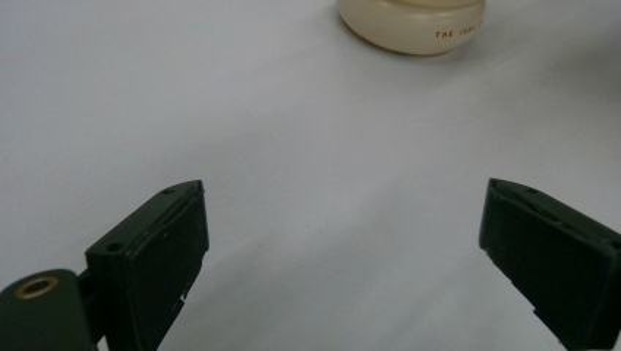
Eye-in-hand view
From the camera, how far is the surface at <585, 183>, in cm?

16.4

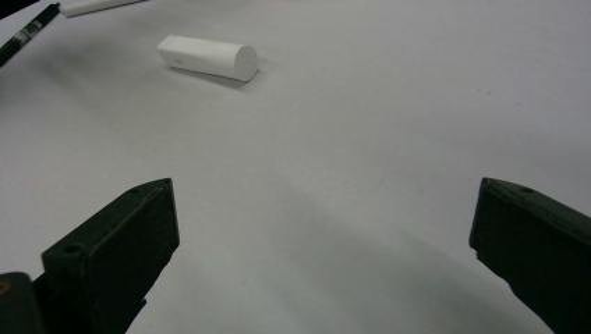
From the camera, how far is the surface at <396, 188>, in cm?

14.3

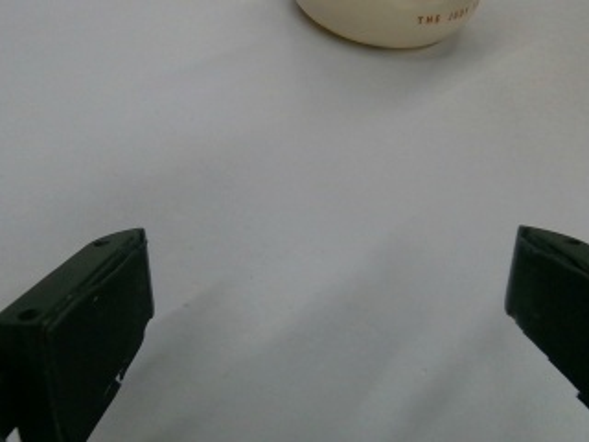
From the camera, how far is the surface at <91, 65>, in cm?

17.7

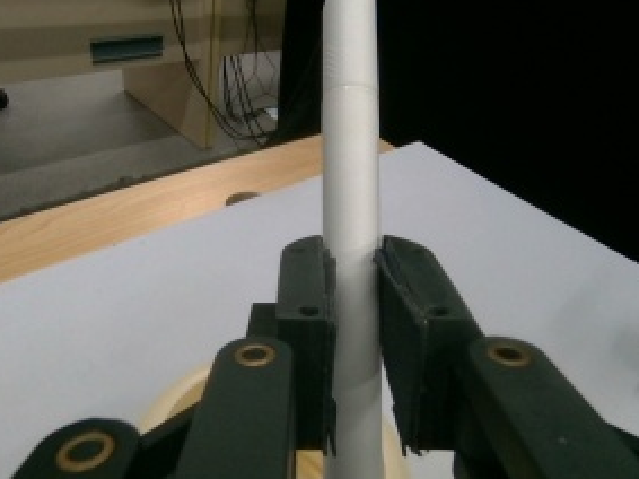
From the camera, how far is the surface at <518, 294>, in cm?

41.6

